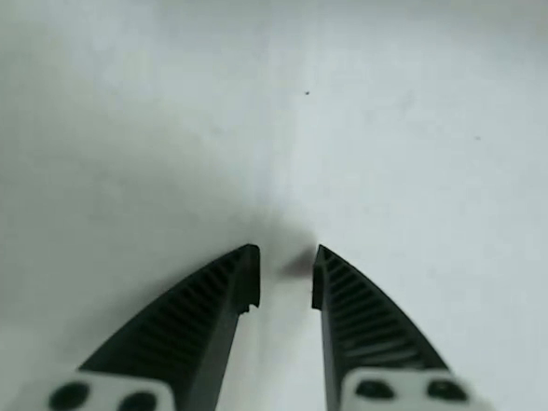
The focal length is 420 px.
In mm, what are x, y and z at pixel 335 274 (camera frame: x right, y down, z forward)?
(16, 18, 110)

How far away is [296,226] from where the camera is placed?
4.75 inches

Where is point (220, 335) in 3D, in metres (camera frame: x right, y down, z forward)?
(-0.013, 0.031, 0.099)

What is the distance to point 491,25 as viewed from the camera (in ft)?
0.398

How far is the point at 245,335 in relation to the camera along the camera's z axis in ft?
0.406

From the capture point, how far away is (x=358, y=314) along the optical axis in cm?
9.6

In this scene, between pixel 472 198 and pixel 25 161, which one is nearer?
pixel 25 161

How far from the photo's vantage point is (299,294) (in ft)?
0.410

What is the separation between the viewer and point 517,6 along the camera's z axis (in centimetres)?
12.2

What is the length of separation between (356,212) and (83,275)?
0.077 metres

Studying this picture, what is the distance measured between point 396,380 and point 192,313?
47mm

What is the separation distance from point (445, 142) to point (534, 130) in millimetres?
31

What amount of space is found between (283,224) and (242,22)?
5.4 cm

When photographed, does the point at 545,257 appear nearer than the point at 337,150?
No

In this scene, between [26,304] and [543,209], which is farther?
[543,209]

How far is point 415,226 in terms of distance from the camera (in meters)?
0.129

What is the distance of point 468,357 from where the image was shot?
0.142 m

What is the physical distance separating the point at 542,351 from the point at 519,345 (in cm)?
1.1

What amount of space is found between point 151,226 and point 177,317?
2.7 centimetres

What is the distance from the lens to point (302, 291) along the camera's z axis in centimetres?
12.5

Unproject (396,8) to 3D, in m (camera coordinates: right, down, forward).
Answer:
(0.034, -0.054, 0.115)
